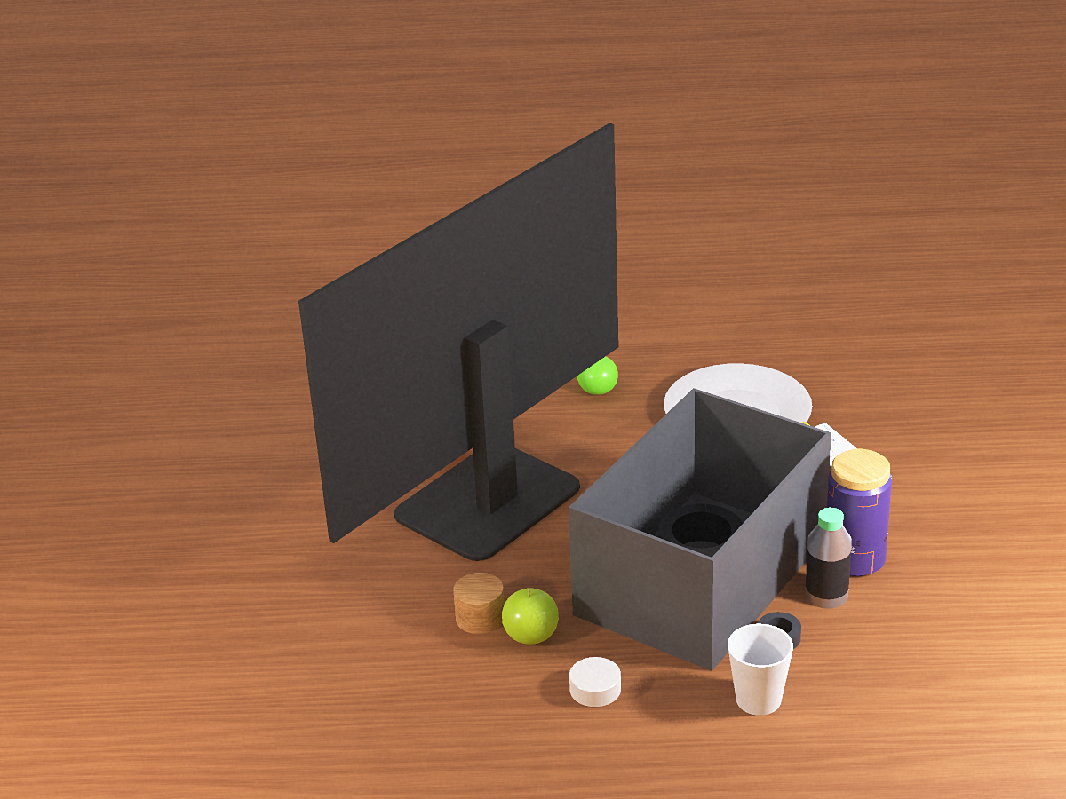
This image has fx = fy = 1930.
**Can you tell how far the cup @ 759,667 is from the camera in meters? No need to be exact. Format: JSON**
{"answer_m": 2.2}

**What's the camera depth reading for the monitor @ 465,354 in meters? No need to be exact. Format: JSON**
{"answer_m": 2.5}

**Any idea how far the cylinder @ 479,603 is from the cup @ 759,667 in meters? No need to be exact. Format: JSON**
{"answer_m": 0.4}

